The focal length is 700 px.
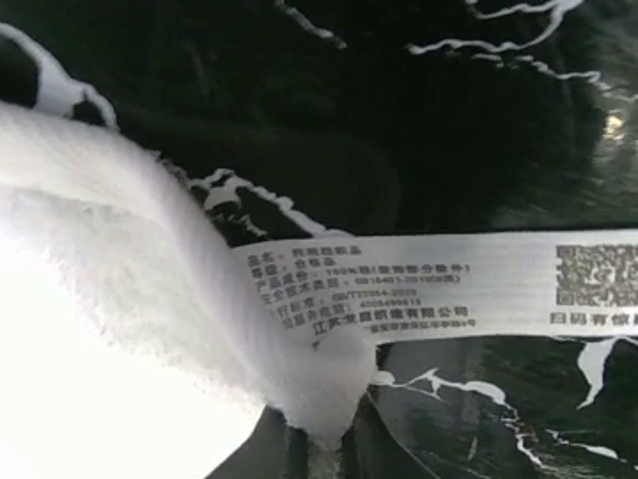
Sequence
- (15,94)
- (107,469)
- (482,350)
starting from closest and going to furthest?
1. (15,94)
2. (482,350)
3. (107,469)

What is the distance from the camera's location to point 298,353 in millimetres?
130

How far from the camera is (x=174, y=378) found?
0.150 metres

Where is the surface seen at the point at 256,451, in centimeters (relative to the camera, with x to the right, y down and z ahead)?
(-0.9, 3.1, 10.0)

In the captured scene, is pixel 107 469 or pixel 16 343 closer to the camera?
pixel 16 343

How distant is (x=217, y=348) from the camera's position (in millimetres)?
139

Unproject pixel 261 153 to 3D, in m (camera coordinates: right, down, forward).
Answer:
(-0.009, -0.013, 0.109)

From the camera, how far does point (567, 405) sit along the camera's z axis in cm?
13.9

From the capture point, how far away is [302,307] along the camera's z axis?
0.130 meters

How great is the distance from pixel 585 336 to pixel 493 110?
0.166ft

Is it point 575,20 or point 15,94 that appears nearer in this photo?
point 575,20

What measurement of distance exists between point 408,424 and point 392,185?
70mm

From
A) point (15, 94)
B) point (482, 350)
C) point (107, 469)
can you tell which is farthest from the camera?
point (107, 469)

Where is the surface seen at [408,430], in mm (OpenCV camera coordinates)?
(21, 44, 157)

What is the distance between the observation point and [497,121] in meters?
0.097

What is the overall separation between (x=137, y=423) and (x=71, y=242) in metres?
0.057

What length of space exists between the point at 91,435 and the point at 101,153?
0.295 ft

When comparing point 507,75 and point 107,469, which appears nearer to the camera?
point 507,75

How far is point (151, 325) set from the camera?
0.459ft

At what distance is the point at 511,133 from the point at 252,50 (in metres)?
0.037

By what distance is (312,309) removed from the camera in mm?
130

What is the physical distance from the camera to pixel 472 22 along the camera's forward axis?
3.47 inches
